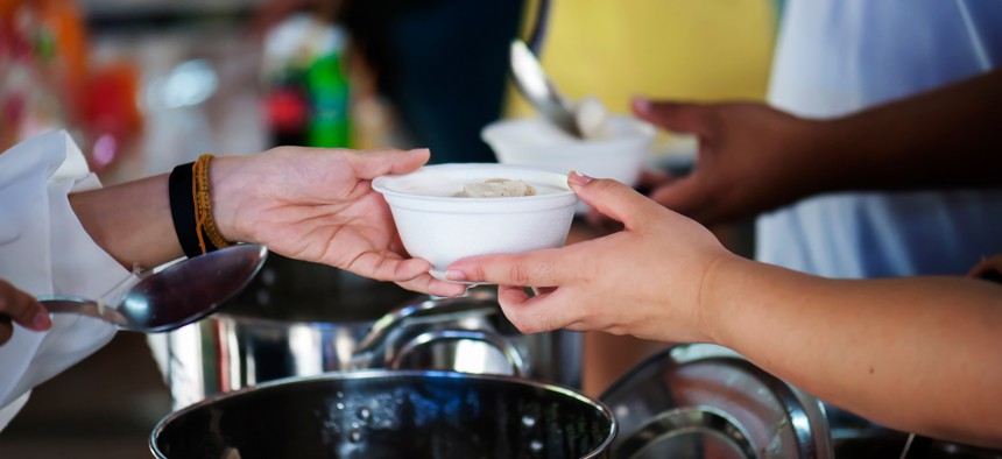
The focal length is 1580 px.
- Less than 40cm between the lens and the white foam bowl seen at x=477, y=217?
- nope
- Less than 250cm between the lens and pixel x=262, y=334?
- yep
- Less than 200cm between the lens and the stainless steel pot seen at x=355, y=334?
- yep
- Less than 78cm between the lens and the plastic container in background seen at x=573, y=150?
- nope
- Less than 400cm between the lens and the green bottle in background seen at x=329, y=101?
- yep
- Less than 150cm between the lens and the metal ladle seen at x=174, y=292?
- yep
